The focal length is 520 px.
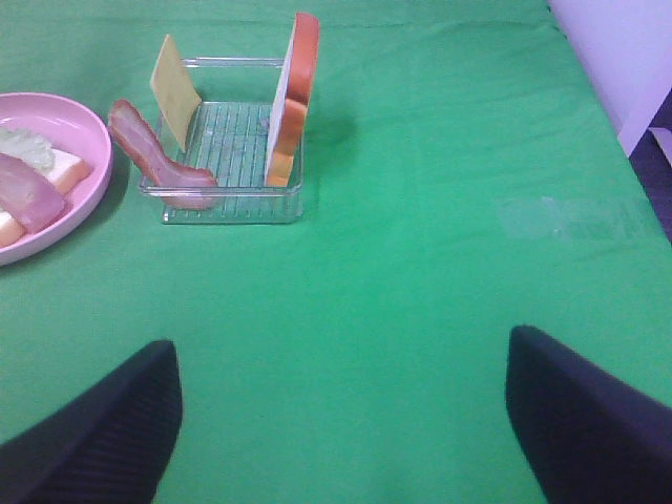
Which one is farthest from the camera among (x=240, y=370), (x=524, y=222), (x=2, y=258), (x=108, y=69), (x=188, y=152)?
(x=108, y=69)

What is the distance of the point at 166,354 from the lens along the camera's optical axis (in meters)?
0.110

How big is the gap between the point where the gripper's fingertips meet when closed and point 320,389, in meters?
0.262

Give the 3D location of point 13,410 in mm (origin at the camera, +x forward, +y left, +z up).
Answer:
(355, 217, -119)

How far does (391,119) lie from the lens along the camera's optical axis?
0.561 m

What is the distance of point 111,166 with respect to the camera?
1.559 ft

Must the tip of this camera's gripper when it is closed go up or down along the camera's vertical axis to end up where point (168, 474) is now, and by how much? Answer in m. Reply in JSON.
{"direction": "down", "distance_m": 0.120}

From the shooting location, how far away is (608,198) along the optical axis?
19.48 inches

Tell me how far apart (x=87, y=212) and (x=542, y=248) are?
39.0 centimetres

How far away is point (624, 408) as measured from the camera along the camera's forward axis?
0.268 ft

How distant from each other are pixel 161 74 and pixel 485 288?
1.127ft

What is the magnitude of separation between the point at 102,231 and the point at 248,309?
152 millimetres

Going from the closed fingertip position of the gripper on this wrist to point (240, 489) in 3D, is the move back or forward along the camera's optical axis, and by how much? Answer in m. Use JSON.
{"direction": "forward", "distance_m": 0.208}

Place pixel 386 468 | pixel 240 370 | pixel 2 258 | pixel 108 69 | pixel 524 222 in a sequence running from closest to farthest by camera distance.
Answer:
1. pixel 386 468
2. pixel 240 370
3. pixel 2 258
4. pixel 524 222
5. pixel 108 69

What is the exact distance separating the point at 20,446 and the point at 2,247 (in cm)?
42.0

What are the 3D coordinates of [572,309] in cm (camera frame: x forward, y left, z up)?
(41.7, -18.6, -6.0)

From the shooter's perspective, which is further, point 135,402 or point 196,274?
point 196,274

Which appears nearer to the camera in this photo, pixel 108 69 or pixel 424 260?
pixel 424 260

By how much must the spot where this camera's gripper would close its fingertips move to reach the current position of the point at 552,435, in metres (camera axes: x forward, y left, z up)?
(-0.021, -0.040, -0.007)

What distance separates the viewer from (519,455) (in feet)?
1.132

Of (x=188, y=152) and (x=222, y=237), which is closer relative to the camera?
(x=222, y=237)

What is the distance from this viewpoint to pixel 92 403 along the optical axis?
8.9 cm

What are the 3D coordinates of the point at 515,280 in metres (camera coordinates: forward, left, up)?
(0.433, -0.147, -0.039)

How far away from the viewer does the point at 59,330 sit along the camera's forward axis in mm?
394

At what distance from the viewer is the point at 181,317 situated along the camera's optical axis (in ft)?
1.322

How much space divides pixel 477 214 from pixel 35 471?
0.445 meters

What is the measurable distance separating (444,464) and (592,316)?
171mm
